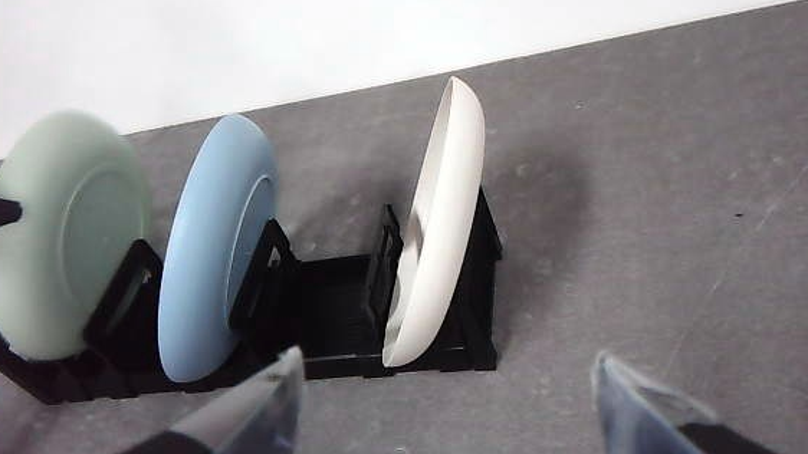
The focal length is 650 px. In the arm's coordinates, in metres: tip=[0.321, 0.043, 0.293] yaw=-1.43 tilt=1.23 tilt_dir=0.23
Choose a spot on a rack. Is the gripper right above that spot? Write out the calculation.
Rack: at (324, 306)
Spot straight below the gripper: below the picture
Gap right in the picture ~ -0.175 m
Gap up in the picture ~ 0.293 m
Picture right, in the arm's axes = (cos(yaw), sin(yaw)) = (cos(-1.43), sin(-1.43)) = (0.140, -0.990)
Picture up, in the arm's axes = (-sin(yaw), cos(yaw)) = (0.990, 0.140)
Move = gap right * picture right + gap up * picture up = -0.175 * (0.140, -0.990) + 0.293 * (0.990, 0.140) = (0.266, 0.214) m
New position = tip + move = (0.321, 0.043) + (0.266, 0.214) = (0.587, 0.257) m
Distance to move = sqrt(0.266**2 + 0.214**2) = 0.341 m
Lined up (within 0.02 m)? 0.341 >= 0.02, so no
